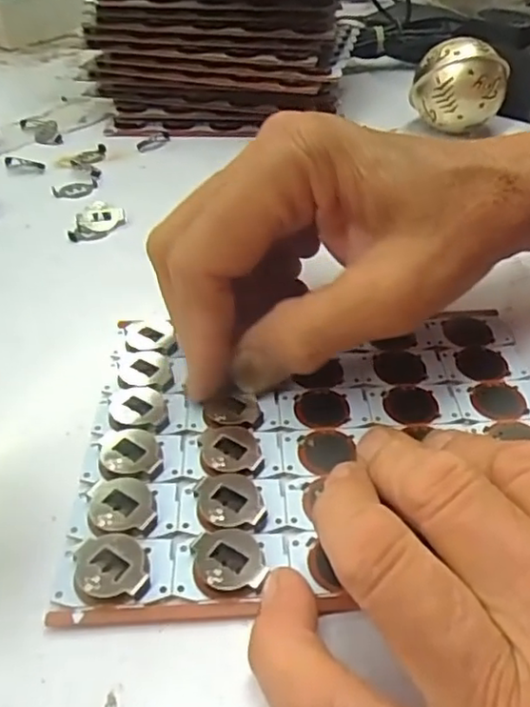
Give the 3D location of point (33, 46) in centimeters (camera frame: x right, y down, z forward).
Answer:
(-18.9, -25.0, 50.9)

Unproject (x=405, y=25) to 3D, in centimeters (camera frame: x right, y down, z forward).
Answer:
(10.9, -25.4, 46.8)

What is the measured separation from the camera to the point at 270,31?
358 millimetres

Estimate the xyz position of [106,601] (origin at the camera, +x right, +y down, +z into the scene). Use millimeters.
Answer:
(-39, 60, 167)

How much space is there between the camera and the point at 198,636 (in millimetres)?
165

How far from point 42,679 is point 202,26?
336mm

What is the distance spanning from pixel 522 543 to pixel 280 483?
0.080 metres

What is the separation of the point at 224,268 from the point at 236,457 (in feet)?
0.188

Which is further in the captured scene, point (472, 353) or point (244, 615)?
point (472, 353)

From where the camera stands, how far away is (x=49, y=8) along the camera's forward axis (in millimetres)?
517

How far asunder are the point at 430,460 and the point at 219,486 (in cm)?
6.6

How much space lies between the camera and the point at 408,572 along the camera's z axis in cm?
13.1

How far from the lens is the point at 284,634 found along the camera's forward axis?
146mm

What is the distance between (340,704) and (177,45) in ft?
1.149

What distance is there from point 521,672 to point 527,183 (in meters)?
0.141

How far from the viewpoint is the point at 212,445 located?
20.1 cm

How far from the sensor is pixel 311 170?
0.586ft

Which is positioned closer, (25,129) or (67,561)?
(67,561)

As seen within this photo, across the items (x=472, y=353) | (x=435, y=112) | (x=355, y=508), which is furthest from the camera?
(x=435, y=112)

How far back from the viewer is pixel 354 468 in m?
0.183

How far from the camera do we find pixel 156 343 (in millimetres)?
235

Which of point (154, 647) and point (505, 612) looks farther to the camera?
point (154, 647)

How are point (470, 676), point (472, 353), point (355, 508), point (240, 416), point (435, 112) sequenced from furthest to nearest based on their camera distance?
point (435, 112)
point (472, 353)
point (240, 416)
point (355, 508)
point (470, 676)
